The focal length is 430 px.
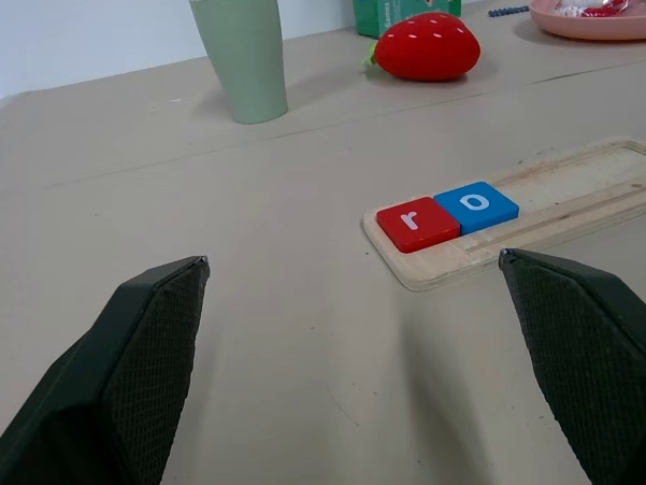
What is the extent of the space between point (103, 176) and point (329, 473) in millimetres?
314

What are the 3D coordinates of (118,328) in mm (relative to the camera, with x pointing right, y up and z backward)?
(-32, -13, -65)

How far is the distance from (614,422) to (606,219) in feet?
0.56

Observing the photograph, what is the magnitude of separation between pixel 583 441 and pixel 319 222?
0.605ft

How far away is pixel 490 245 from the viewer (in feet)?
0.66

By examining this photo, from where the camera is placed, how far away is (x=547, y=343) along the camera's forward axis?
84mm

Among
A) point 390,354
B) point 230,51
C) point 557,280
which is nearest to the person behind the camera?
point 557,280

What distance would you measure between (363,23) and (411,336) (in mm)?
534

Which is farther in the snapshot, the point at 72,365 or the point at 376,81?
the point at 376,81

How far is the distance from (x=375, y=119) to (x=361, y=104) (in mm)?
42

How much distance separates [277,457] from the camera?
13.3 centimetres

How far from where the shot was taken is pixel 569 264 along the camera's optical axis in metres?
0.08

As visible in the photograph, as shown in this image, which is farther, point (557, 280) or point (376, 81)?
point (376, 81)

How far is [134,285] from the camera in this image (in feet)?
0.25

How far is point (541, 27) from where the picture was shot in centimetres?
46.9

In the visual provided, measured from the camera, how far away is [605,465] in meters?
0.07

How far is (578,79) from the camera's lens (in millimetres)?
360

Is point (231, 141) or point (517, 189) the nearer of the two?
point (517, 189)

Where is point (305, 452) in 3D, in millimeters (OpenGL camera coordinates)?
(-5, -67, -134)

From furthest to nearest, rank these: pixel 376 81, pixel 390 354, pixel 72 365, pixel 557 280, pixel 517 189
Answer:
pixel 376 81 > pixel 517 189 > pixel 390 354 > pixel 557 280 > pixel 72 365

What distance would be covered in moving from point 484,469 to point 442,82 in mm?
365

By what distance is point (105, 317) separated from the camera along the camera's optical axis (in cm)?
6.8

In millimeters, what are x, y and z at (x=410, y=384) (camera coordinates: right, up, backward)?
(31, -50, -149)
